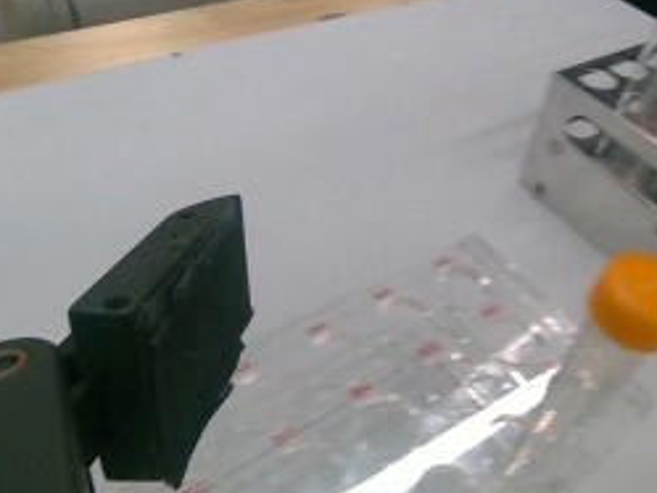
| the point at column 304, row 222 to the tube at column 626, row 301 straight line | 20.1cm |
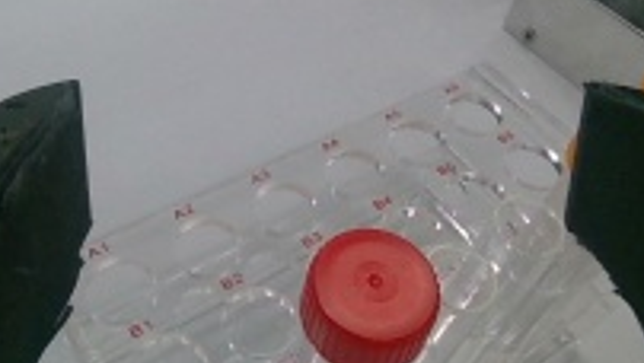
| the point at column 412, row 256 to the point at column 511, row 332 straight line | 8.3cm |
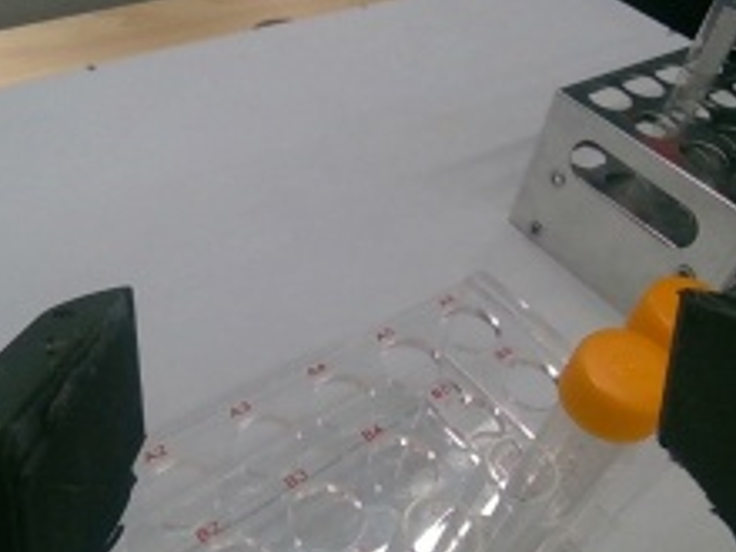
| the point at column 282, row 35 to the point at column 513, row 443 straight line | 35.9cm |
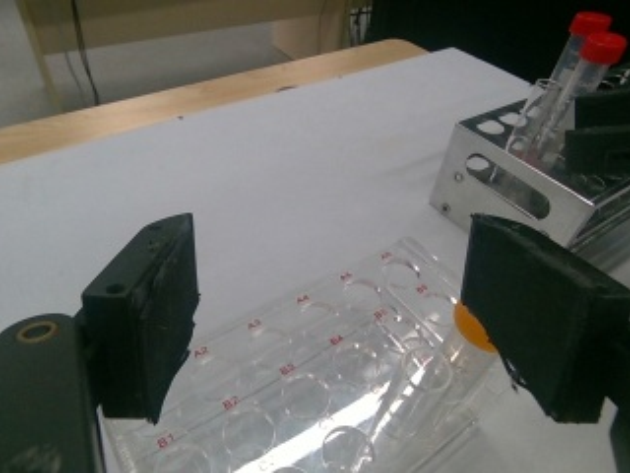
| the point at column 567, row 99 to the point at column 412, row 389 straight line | 23.5cm |
